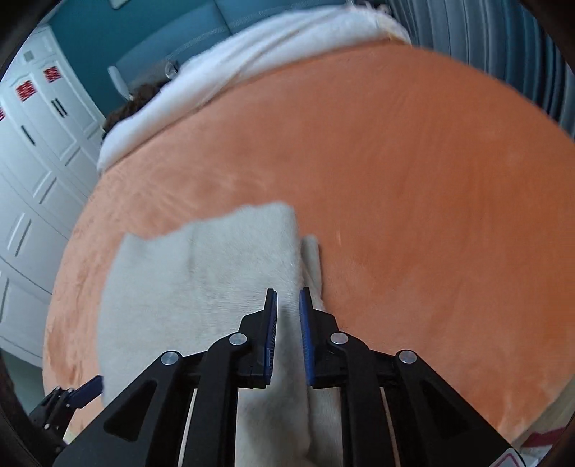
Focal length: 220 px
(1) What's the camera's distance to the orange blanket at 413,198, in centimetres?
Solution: 20.8 centimetres
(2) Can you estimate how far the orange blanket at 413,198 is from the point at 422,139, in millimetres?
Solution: 125 millimetres
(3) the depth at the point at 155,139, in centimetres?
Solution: 71.8 centimetres
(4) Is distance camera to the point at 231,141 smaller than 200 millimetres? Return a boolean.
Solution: False
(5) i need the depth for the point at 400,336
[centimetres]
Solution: 14.3 centimetres
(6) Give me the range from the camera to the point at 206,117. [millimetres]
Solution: 605 millimetres
